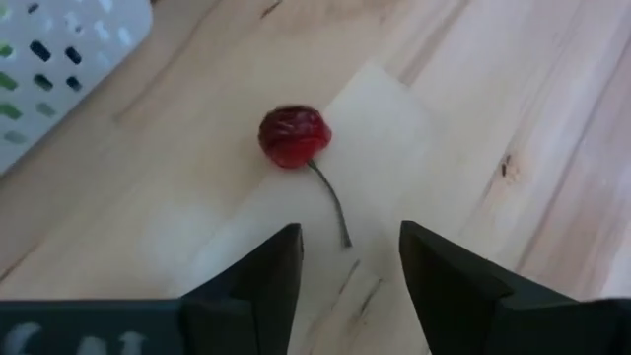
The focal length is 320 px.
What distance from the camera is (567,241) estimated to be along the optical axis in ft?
0.418

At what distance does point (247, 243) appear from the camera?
0.109m

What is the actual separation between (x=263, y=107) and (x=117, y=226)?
6.5 cm

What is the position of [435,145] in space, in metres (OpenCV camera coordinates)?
(0.047, -0.014, 0.129)

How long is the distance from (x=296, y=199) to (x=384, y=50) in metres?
0.076

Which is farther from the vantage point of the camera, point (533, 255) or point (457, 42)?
point (457, 42)

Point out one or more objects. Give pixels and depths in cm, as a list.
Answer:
- small red cherry (294, 137): 10.1 cm

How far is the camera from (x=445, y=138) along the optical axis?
0.428 feet

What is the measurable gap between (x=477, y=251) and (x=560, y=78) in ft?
0.314

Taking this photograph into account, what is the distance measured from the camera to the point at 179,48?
123 millimetres

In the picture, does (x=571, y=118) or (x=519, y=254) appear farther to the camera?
(x=571, y=118)

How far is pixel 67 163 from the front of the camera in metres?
0.107

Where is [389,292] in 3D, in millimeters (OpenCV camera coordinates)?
(25, 39, 112)

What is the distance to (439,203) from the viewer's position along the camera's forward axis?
0.123 m

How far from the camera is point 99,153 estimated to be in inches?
4.29

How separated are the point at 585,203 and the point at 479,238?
0.174ft

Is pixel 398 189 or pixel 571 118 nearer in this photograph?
pixel 398 189

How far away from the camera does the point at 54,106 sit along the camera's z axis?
0.096 metres
